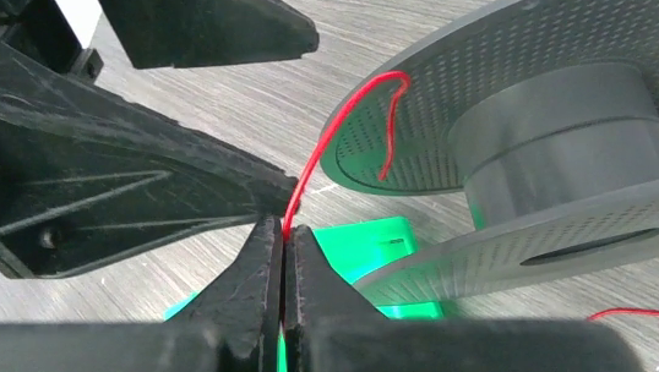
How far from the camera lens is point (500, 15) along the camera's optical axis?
0.154 meters

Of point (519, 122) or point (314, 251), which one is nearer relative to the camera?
point (314, 251)

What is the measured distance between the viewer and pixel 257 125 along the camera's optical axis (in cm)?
47.0

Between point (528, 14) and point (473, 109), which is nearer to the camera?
point (528, 14)

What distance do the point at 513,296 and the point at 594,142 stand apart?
16.3cm

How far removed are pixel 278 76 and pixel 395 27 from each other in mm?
115

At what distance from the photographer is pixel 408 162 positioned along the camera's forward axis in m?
0.249

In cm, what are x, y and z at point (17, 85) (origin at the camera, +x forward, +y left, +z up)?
(11.0, 6.8, 2.2)

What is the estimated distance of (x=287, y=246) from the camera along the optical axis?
127mm

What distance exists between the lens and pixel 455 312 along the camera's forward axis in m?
0.345

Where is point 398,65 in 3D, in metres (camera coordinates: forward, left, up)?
(0.174, -0.022, 0.040)

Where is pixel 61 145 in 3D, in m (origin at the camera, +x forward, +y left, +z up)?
(0.129, 0.068, 0.010)

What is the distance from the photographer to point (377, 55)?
41.2 centimetres

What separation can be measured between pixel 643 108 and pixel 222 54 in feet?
0.511

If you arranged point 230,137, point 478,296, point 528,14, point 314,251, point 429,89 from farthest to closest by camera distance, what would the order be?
point 230,137
point 478,296
point 429,89
point 528,14
point 314,251

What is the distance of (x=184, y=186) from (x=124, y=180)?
0.052 ft

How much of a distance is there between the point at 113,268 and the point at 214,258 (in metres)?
0.150

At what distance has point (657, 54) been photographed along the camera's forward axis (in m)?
0.193

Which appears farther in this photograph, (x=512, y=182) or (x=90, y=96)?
(x=512, y=182)

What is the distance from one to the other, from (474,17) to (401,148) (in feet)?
0.279

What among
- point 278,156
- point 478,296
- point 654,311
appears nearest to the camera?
point 654,311

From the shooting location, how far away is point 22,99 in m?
0.109

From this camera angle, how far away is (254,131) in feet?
1.545
